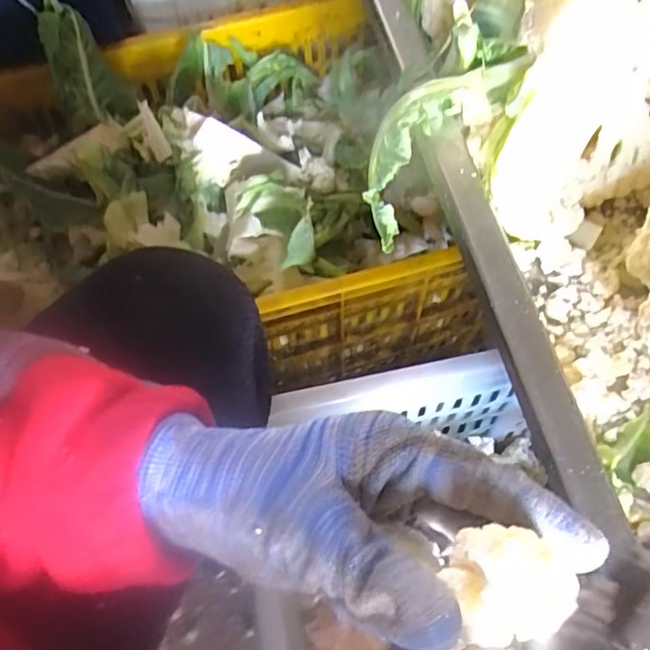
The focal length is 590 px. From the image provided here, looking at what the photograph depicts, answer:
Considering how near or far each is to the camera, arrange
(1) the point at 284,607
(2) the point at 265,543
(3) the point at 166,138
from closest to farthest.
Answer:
(2) the point at 265,543 < (3) the point at 166,138 < (1) the point at 284,607

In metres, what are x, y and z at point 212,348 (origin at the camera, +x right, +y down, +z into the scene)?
(-0.072, 0.016, 0.390)

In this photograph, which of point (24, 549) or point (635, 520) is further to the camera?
point (635, 520)

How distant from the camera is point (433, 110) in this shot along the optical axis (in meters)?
0.34

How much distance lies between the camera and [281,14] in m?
0.66

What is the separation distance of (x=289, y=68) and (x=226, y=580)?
55.9 cm

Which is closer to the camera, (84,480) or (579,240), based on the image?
(84,480)

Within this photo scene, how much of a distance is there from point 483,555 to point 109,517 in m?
0.13

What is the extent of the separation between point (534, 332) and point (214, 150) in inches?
14.54

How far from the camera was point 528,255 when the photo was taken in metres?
0.36

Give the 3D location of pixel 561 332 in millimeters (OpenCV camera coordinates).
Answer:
(136, 5, 333)

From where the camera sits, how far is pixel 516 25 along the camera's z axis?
0.32m

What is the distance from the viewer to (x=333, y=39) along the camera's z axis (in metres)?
0.69

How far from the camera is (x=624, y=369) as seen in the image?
12.69 inches

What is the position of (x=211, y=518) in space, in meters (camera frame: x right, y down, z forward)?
(-0.039, 0.067, 0.205)

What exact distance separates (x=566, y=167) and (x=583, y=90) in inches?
1.57

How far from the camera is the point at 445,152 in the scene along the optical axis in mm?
340

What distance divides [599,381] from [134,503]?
0.780ft

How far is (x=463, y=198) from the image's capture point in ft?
1.05

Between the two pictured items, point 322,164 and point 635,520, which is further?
point 322,164

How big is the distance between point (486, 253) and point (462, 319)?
367 millimetres

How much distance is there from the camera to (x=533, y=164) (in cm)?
33.1

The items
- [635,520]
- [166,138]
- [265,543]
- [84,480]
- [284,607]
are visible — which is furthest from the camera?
[284,607]
